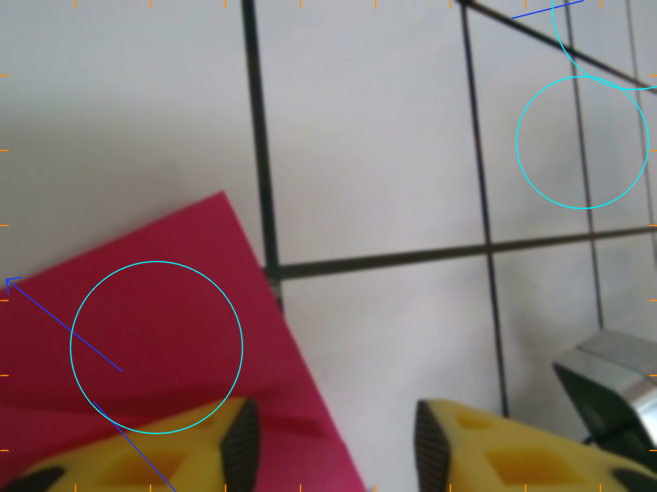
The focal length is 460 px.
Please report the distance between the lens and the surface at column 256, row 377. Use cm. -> 10.8 centimetres
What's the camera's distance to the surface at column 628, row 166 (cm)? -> 28.6 centimetres
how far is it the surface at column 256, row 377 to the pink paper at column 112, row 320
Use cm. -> 3.5 centimetres
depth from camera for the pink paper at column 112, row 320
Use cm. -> 9.2 centimetres
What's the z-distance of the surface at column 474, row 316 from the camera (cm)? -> 17.1 centimetres
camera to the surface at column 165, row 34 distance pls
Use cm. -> 10.6 centimetres
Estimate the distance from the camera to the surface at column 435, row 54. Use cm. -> 16.9 centimetres
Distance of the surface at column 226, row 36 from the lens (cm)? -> 11.6 centimetres
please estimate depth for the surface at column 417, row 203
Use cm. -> 15.6 centimetres
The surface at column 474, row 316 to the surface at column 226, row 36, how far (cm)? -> 12.6 centimetres
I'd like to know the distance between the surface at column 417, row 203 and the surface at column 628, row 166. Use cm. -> 20.9 centimetres
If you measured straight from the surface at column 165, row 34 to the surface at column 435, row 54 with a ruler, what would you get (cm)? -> 10.2 centimetres
